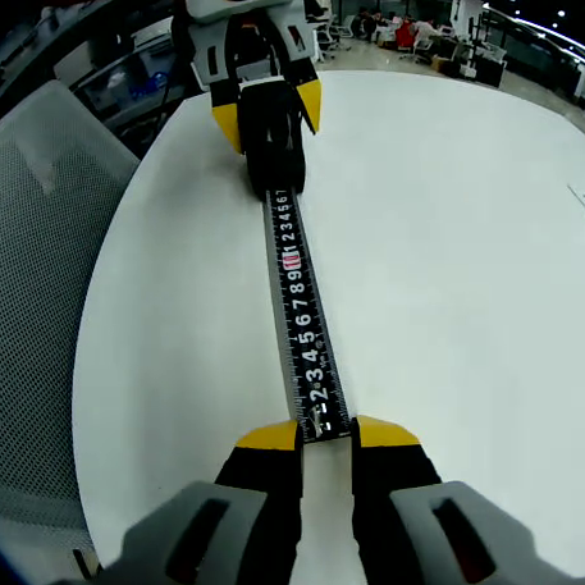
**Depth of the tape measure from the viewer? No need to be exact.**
Approximately 12 cm.

